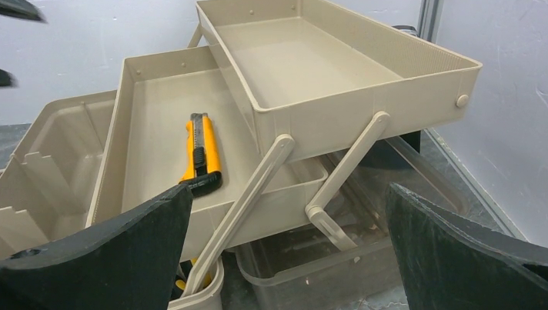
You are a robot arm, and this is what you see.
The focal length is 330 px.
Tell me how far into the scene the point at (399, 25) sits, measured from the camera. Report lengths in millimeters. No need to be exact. 630
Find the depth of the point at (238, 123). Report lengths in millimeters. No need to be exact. 394
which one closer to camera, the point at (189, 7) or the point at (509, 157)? point at (509, 157)
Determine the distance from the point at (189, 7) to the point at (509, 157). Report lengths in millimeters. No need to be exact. 578
